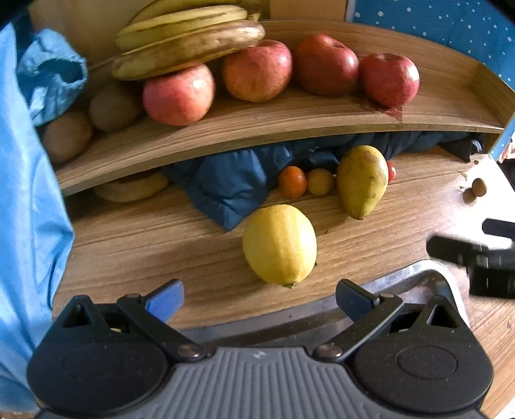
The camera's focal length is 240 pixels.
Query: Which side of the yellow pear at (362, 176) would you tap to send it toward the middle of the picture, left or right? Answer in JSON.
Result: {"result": "right"}
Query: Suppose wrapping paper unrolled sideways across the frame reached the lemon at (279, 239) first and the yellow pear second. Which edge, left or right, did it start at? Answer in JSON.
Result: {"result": "left"}
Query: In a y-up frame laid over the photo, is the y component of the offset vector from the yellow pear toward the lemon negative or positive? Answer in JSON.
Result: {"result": "negative"}
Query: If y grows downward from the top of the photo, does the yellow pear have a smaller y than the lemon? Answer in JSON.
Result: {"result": "yes"}
